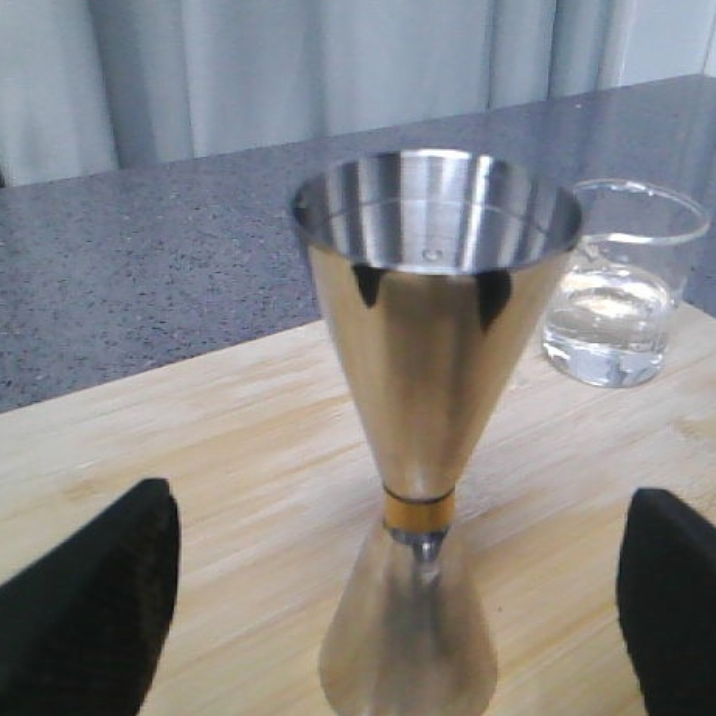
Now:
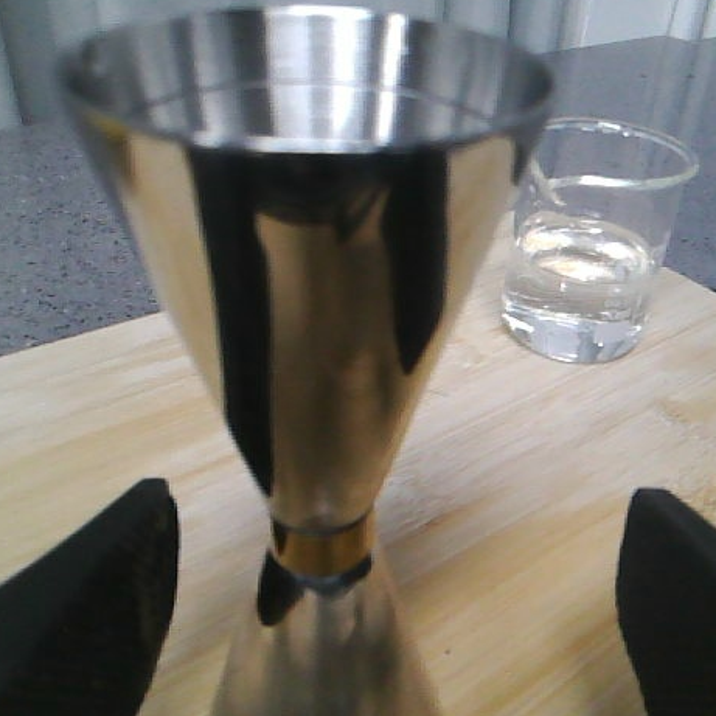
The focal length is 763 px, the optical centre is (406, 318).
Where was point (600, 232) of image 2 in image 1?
[628, 274]
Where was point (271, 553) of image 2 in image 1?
[383, 515]
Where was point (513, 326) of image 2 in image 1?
[552, 354]
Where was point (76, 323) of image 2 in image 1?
[185, 346]
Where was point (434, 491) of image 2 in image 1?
[487, 489]
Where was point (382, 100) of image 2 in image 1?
[474, 211]
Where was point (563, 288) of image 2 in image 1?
[595, 322]
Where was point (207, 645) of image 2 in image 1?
[317, 598]
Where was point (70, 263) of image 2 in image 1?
[174, 294]
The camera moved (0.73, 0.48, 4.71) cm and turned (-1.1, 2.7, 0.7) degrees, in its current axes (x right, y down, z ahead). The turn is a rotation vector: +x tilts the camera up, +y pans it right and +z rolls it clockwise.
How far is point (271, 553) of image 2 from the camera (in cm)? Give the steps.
In image 1: (383, 515)
Lens distortion: small
Corrected for the turn = (383, 515) rotated by (1.1, -2.7, -0.7) degrees = (349, 500)
Shift in x = 349 - 271 = 78 px
Pixels from centre = 349 - 406 = -57 px
Depth = (focal length · move right - pixels from centre · move ahead) / shift = (763 · 0.73 - (-57) · 4.71) / 78 = (556.99 - (-268.47)) / 78 = 825.46 / 78 = 10.6 cm
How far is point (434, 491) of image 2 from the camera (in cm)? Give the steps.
In image 1: (487, 489)
Lens distortion: small
Corrected for the turn = (487, 489) rotated by (1.1, -2.7, -0.7) degrees = (453, 472)
Shift in x = 453 - 434 = 19 px
Pixels from centre = 453 - 406 = 47 px
Depth = (focal length · move right - pixels from centre · move ahead) / shift = (763 · 0.73 - 47 · 4.71) / 19 = (556.99 - 221.37) / 19 = 335.62 / 19 = 17.7 cm
